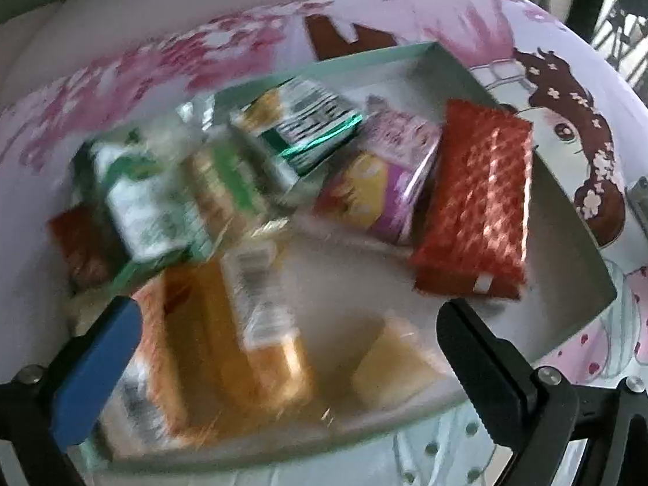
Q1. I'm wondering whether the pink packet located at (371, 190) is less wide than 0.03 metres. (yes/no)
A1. no

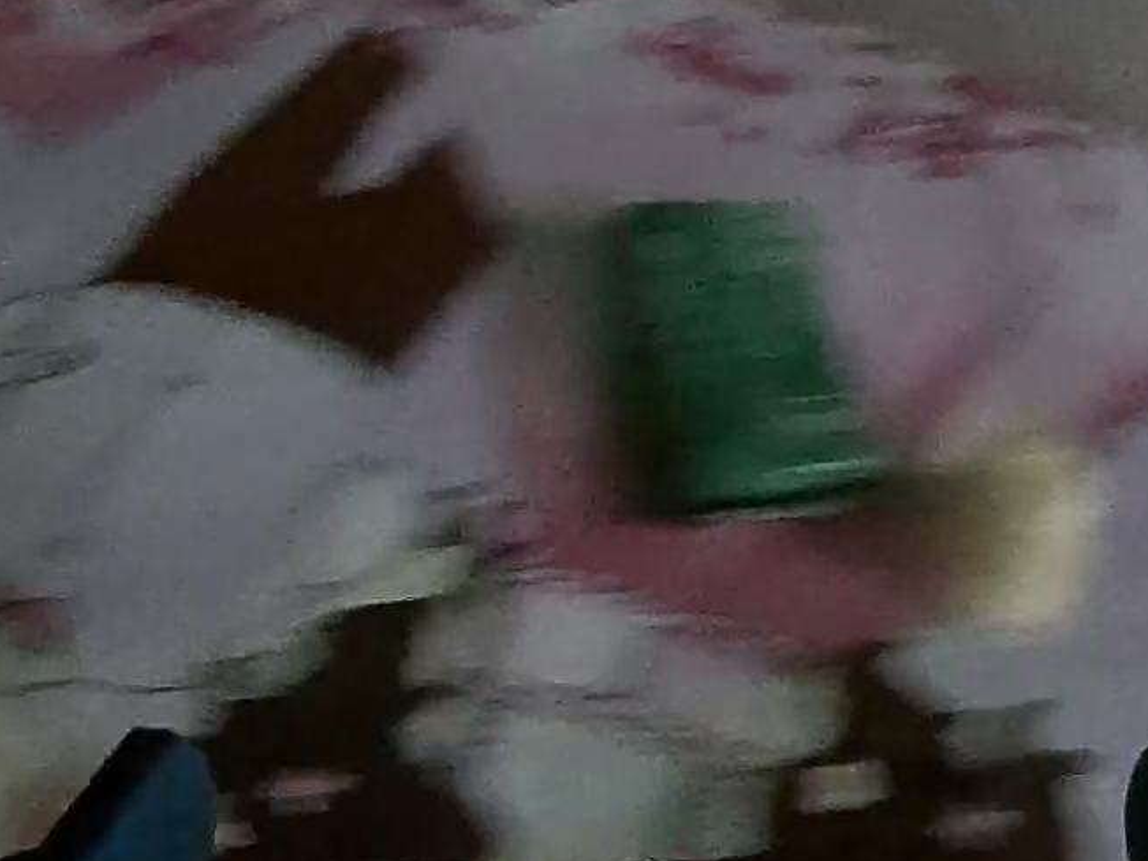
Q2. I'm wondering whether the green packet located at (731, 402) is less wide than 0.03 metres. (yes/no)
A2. no

